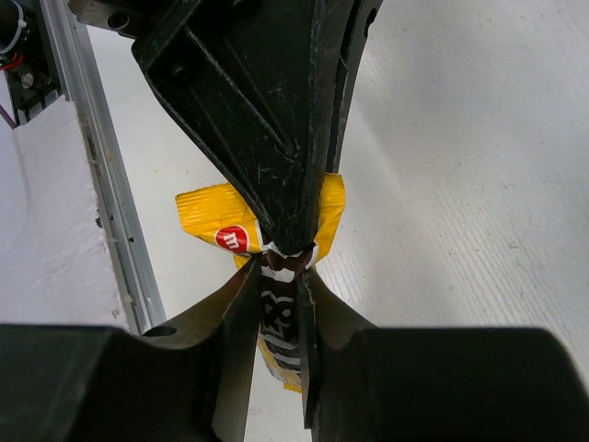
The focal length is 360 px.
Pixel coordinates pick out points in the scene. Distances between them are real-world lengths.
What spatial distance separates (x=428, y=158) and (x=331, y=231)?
164 mm

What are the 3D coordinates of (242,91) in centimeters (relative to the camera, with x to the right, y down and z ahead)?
(-1.7, -4.3, 11.4)

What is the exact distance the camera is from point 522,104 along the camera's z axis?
0.243 m

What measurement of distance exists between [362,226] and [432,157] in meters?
0.072

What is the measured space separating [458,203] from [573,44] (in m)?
0.126

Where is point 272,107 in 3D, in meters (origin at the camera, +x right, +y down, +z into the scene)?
(-0.007, -0.037, 0.113)

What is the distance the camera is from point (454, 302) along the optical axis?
0.805 ft

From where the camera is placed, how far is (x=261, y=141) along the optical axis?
11.8 centimetres

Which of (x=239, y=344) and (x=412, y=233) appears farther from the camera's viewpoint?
(x=412, y=233)

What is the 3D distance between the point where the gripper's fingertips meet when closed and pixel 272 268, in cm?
2.0

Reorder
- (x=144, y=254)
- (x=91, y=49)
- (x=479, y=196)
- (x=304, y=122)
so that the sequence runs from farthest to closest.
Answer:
(x=91, y=49), (x=144, y=254), (x=479, y=196), (x=304, y=122)

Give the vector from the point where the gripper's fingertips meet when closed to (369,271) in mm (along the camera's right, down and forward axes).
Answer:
(62, 17, 119)

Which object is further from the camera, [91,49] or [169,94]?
[91,49]

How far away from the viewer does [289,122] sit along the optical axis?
0.368ft

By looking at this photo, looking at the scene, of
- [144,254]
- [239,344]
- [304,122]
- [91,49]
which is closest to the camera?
[239,344]

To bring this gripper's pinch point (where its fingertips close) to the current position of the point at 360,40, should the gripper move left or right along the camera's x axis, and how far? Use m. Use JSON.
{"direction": "right", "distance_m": 0.028}

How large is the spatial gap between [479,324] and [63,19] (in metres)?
0.572

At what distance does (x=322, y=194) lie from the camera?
12.6 cm

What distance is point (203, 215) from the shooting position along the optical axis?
0.135 meters

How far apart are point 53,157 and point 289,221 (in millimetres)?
411

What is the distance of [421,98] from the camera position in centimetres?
26.8

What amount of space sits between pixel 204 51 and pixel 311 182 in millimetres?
53

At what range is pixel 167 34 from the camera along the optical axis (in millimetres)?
109

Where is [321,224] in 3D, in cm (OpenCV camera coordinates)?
(1.0, -0.1, 12.9)

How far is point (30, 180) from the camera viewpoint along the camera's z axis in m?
0.426

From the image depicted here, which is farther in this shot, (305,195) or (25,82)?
(25,82)

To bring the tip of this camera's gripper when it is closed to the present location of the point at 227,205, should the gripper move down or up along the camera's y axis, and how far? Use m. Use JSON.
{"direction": "up", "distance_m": 0.024}
